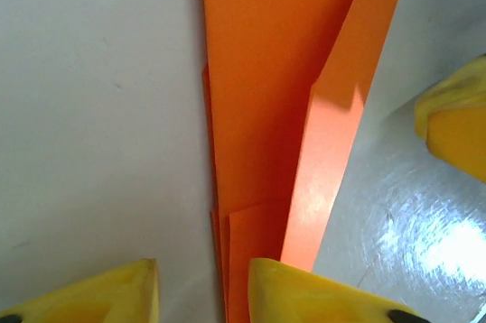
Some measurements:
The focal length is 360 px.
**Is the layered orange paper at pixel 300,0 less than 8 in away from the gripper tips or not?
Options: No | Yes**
Yes

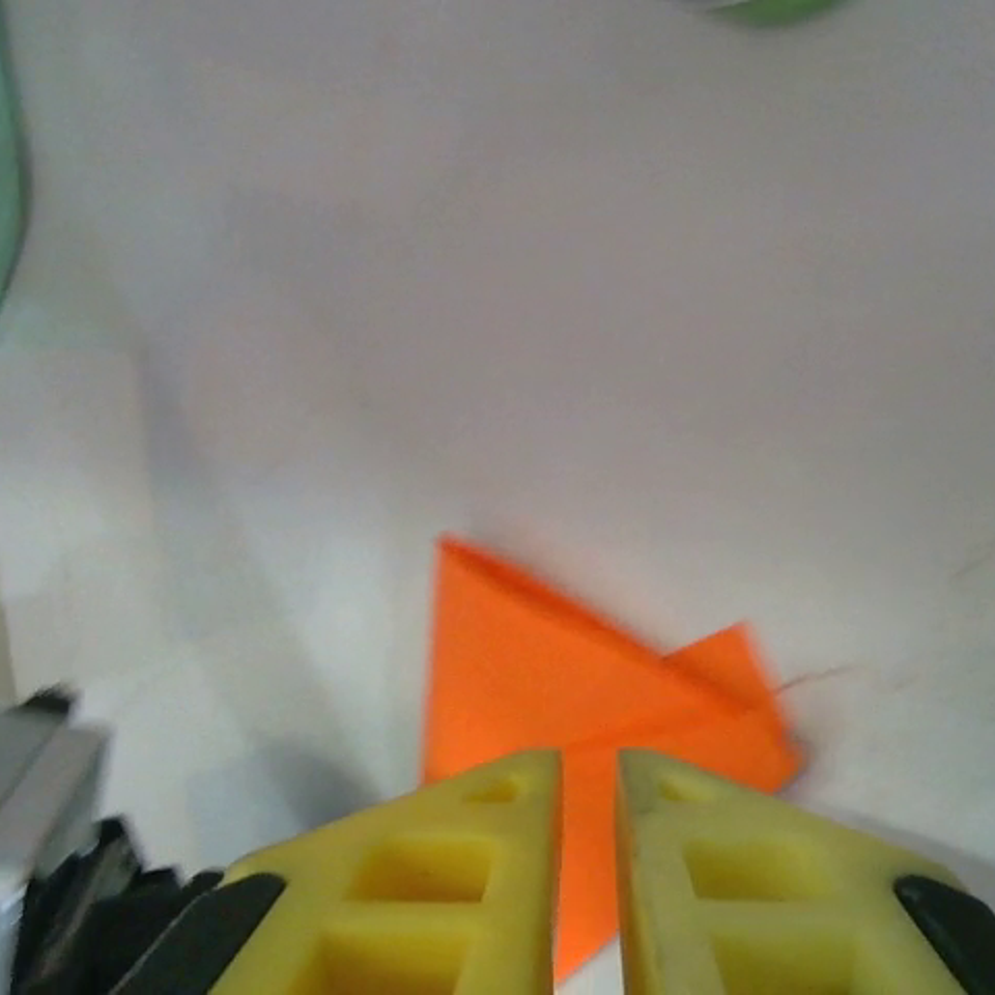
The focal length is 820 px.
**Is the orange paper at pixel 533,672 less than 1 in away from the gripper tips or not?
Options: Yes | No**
No

